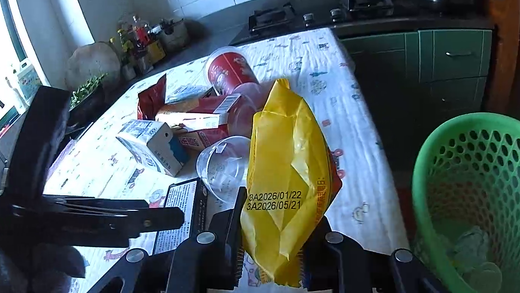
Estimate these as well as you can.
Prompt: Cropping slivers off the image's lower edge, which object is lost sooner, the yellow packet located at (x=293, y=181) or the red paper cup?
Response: the yellow packet

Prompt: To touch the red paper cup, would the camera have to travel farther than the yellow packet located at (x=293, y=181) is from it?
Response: yes

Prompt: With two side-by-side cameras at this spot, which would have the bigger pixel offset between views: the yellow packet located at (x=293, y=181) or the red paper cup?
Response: the yellow packet

